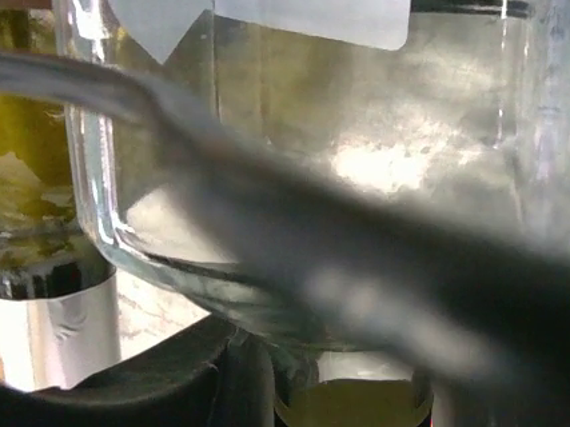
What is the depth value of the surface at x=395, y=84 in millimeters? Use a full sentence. The image puts the surface at x=395, y=84 at a depth of 141 mm.
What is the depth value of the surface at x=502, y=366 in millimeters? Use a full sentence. The image puts the surface at x=502, y=366 at a depth of 76 mm.
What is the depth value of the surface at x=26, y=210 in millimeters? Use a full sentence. The image puts the surface at x=26, y=210 at a depth of 136 mm.
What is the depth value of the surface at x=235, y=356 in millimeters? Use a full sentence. The image puts the surface at x=235, y=356 at a depth of 87 mm.
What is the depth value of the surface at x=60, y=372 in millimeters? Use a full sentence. The image puts the surface at x=60, y=372 at a depth of 153 mm.
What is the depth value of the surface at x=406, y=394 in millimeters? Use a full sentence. The image puts the surface at x=406, y=394 at a depth of 107 mm.
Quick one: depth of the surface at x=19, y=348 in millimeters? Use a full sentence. Seen from the camera, the surface at x=19, y=348 lies at a depth of 150 mm.
